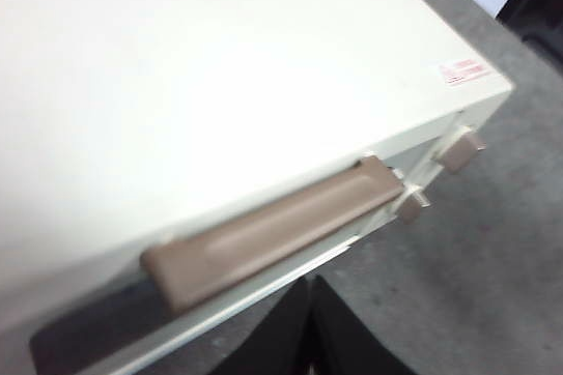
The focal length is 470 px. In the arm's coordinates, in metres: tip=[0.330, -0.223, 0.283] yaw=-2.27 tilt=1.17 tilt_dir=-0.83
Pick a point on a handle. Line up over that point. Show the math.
Handle: at (272, 226)
Going straight down, the gripper lands at: (269, 367)
Error right in the picture ~ -0.001 m
Error up in the picture ~ 0.065 m
Picture right, in the arm's axes = (cos(yaw), sin(yaw)) = (cos(-2.27), sin(-2.27)) = (-0.644, -0.765)
Picture up, in the arm's axes = (-sin(yaw), cos(yaw)) = (0.765, -0.644)
Move = error right * picture right + error up * picture up = -0.001 * (-0.644, -0.765) + 0.065 * (0.765, -0.644) = (0.050, -0.041) m
New position = tip + move = (0.330, -0.223) + (0.050, -0.041) = (0.380, -0.264) m
Distance to move = sqrt(0.050**2 + (-0.041)**2) = 0.065 m
Lined up to begin with (within 0.02 m)? 0.065 >= 0.02, so no
